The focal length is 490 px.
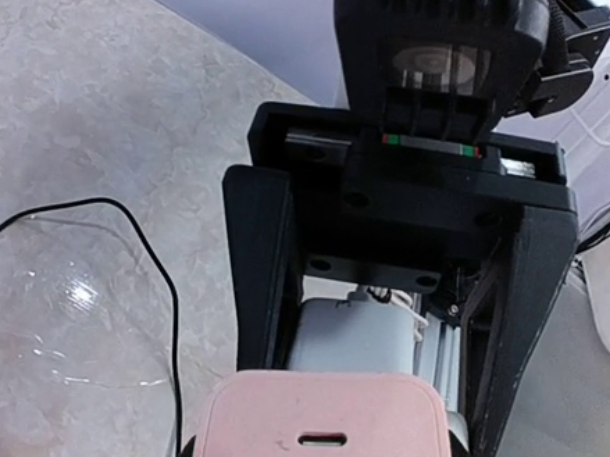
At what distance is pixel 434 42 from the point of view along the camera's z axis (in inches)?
3.48

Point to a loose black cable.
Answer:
[175,311]

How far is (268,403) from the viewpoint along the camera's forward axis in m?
0.081

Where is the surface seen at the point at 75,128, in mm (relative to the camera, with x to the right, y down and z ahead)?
(-214, -92, 418)

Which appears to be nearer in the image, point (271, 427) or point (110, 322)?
point (271, 427)

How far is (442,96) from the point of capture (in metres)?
0.106

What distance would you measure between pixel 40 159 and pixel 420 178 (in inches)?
14.21

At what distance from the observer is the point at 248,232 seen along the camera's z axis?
13.2 centimetres

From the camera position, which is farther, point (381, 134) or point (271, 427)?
point (381, 134)

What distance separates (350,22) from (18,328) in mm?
310

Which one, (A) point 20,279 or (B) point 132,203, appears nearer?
(A) point 20,279

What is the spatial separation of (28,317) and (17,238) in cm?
6.5

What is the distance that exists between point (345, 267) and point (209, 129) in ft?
1.275

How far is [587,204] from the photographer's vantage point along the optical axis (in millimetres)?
722

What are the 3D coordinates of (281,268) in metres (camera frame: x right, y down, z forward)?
(-0.006, 0.011, 0.131)

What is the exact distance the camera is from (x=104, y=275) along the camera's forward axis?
354mm

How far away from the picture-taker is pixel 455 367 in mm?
493

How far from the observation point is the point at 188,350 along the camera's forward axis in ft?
1.166
